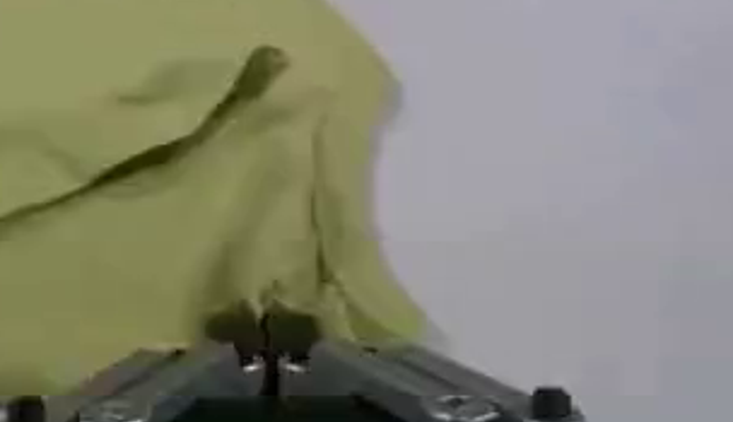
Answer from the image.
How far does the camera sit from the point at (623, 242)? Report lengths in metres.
Its depth is about 0.303m.

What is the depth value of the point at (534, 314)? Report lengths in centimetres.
About 26.4cm from the camera.

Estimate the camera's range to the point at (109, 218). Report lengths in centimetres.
Around 25.1cm.

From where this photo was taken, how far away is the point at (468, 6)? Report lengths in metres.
Its depth is about 0.444m.

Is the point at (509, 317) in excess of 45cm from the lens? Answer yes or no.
no

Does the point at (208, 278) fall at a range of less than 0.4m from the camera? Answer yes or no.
yes

